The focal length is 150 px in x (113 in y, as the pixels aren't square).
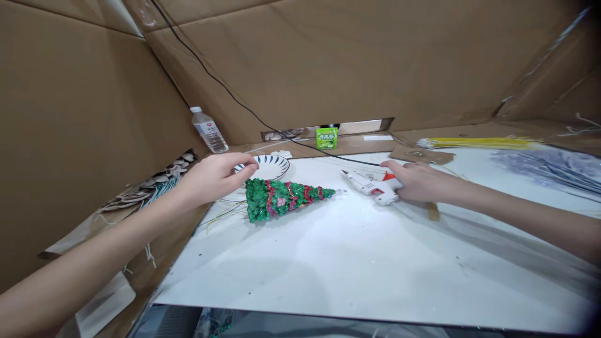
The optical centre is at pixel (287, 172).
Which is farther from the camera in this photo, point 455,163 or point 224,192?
point 455,163

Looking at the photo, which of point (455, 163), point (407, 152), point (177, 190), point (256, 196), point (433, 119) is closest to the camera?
point (177, 190)

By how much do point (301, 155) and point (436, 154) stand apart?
1.165ft

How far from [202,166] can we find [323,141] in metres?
0.388

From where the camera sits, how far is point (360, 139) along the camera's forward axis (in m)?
0.536

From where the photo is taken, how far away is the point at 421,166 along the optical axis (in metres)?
0.248

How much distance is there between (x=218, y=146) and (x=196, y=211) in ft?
1.258

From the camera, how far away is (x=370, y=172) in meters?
0.359

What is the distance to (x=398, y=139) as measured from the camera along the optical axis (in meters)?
0.496

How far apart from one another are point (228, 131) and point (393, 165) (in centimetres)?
57.2

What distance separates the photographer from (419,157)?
379mm

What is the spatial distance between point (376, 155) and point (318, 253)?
379mm

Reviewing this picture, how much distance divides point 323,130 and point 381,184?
278 millimetres

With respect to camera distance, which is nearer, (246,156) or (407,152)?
(246,156)

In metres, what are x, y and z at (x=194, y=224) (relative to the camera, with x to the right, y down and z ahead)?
(-0.182, 0.136, 0.291)

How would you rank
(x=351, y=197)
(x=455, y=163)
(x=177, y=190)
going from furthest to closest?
(x=455, y=163) → (x=351, y=197) → (x=177, y=190)

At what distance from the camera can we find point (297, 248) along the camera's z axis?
22.0 cm

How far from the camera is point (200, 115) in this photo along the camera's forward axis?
19.82 inches

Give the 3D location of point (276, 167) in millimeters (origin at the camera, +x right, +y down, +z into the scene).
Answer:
(-31, -16, 430)

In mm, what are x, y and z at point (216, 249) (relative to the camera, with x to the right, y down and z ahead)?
(-114, 166, 237)

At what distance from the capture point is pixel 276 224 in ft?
0.873

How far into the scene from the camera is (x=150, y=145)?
1.367 ft
